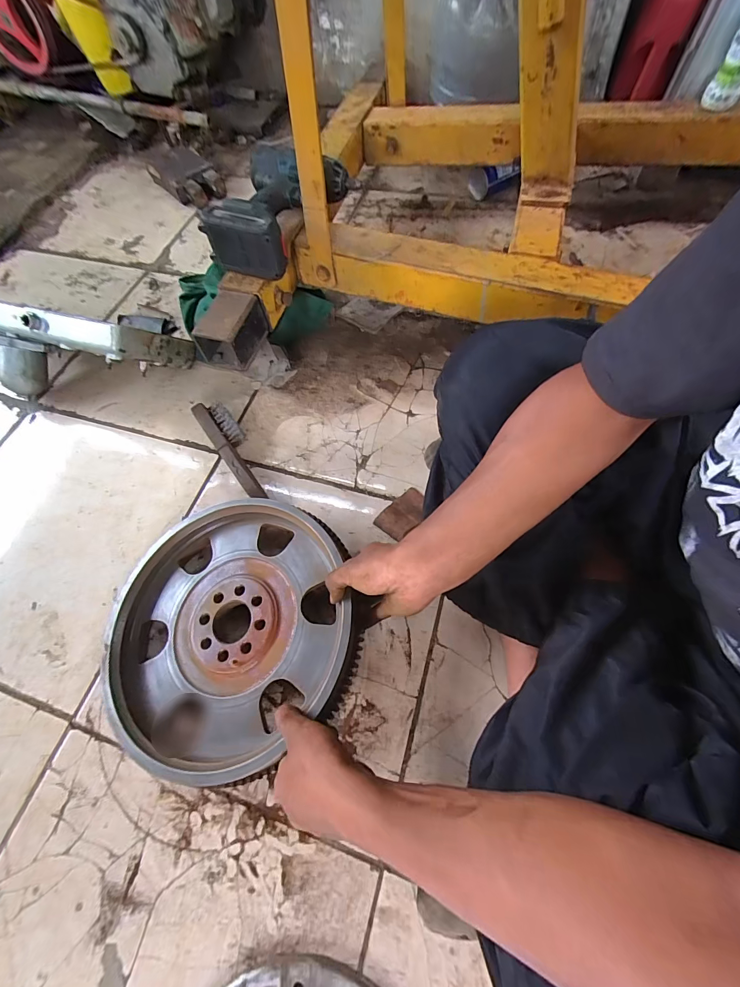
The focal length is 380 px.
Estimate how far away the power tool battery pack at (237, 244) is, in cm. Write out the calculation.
Edges: (199, 229), (281, 229)
Physical span ~ 11.8 cm
Span in pixels = 281 - 199 = 82 px
Depth = focal length * physical span / span in pixels = 380 * 11.8 / 82 = 54.7 cm
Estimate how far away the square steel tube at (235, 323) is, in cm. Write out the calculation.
Edges: (255, 294), (208, 364)
Physical span ~ 13.1 cm
Span in pixels = sqrt((255 - 208)**2 + (364 - 294)**2) = 84 px
Depth = focal length * physical span / span in pixels = 380 * 13.1 / 84 = 59.3 cm
